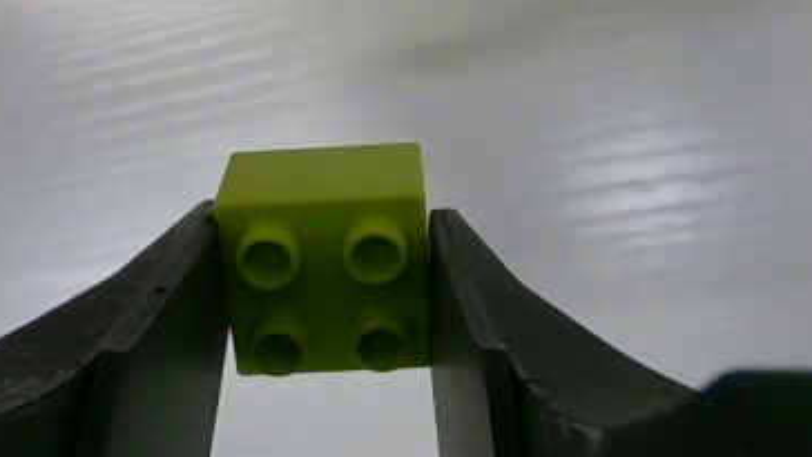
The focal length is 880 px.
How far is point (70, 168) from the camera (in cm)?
20.6
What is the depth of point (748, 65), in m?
0.19
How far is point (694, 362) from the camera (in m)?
0.21
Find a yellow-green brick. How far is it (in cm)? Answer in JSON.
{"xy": [322, 226], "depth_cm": 12.8}
